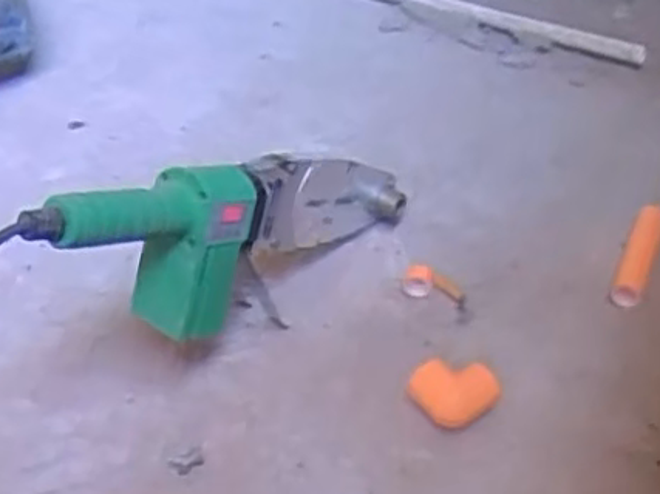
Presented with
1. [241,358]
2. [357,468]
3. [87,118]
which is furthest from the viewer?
[87,118]

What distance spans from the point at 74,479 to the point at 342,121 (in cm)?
45.7

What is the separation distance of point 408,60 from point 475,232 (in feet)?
0.943

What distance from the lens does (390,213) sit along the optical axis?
849 mm

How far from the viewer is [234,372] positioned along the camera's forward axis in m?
0.727

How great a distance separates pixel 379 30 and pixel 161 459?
0.622 meters

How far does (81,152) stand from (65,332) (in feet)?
0.954

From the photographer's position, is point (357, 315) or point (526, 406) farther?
point (357, 315)

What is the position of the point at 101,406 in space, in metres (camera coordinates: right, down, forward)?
(-0.176, 0.123, 0.714)

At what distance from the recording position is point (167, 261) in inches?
25.54

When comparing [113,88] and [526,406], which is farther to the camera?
[113,88]

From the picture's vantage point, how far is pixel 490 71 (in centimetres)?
97.6

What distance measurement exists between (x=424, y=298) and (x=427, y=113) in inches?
10.35

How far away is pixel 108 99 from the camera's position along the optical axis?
3.460 ft

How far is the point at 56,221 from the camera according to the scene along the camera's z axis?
0.548m

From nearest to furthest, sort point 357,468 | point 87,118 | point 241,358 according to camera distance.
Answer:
1. point 357,468
2. point 241,358
3. point 87,118

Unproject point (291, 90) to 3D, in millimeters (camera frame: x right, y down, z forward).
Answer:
(-42, -173, 1018)

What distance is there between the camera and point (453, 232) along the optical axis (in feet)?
2.710

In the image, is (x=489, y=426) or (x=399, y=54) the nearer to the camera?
(x=489, y=426)

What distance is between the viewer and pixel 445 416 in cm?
66.6

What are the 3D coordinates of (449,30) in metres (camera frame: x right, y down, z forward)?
(0.139, -0.254, 1.078)

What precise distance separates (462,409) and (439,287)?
0.419ft

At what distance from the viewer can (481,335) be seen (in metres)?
0.713
